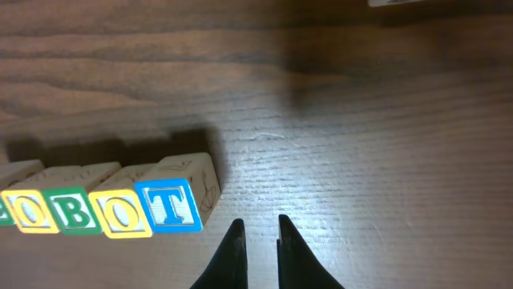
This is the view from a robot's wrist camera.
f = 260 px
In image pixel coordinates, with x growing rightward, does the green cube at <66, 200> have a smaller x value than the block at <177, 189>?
yes
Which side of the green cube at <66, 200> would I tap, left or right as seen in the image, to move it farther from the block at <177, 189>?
right
